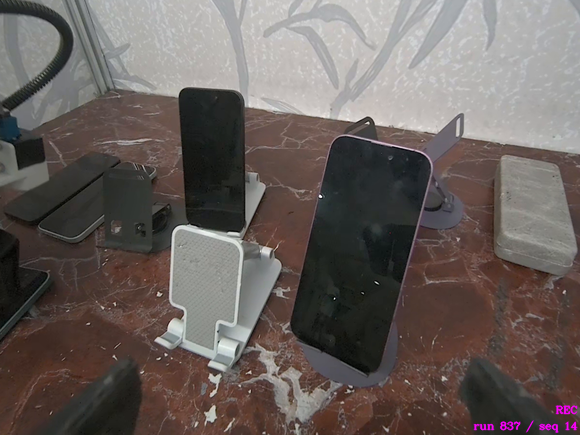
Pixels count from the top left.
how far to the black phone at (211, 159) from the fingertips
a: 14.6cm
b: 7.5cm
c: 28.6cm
c: 28.6cm
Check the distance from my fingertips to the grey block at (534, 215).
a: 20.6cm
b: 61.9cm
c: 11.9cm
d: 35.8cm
d: 35.8cm
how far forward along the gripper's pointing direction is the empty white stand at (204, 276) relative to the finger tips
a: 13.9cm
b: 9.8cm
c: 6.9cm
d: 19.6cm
a: 13.9cm
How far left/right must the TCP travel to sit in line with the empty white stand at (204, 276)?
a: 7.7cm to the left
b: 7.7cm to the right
a: 7.7cm to the left
